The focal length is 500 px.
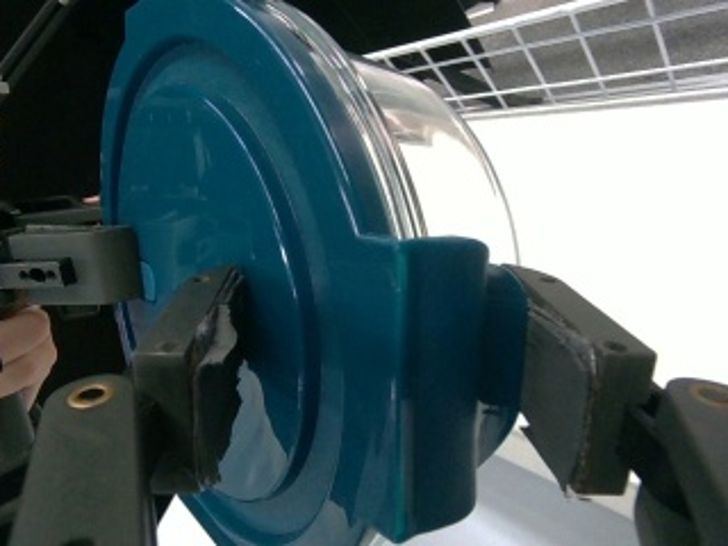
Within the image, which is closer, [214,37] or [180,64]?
[214,37]

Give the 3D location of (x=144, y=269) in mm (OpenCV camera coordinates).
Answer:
(-74, -1, 161)

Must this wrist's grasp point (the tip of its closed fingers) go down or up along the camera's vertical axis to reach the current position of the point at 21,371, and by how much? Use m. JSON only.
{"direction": "down", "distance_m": 0.036}

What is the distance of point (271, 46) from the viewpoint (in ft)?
0.258

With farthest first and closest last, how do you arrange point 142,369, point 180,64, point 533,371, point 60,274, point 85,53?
point 85,53 > point 60,274 > point 180,64 > point 533,371 > point 142,369

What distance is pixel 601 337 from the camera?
0.071 metres

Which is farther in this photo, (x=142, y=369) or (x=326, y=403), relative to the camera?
(x=326, y=403)

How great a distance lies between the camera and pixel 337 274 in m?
0.075

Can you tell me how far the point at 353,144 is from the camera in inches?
2.92

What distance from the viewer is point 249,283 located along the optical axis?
96mm

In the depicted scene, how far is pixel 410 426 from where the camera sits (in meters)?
0.072

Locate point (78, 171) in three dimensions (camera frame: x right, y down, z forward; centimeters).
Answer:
(-62.6, -22.2, 103.5)

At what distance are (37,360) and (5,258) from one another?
7.7 centimetres

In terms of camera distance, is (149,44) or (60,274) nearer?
(149,44)

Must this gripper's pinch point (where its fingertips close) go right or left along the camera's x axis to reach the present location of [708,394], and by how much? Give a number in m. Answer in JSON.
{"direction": "right", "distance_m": 0.045}

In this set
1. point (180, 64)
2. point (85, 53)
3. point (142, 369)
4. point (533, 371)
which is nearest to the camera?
point (142, 369)

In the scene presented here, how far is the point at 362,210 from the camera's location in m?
0.071

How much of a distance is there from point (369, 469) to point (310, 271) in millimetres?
33

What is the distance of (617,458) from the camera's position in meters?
0.072

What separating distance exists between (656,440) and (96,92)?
3.923 feet

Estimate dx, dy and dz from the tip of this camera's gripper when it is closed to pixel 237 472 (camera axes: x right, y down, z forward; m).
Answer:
(-0.033, 0.046, 0.014)

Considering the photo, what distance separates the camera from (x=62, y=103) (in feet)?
3.154

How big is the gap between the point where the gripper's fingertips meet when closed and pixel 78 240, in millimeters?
93

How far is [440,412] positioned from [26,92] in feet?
3.692

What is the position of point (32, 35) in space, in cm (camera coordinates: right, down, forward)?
(-62.0, -44.6, 87.5)

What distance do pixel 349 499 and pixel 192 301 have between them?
42 mm

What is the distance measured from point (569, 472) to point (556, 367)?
0.049ft
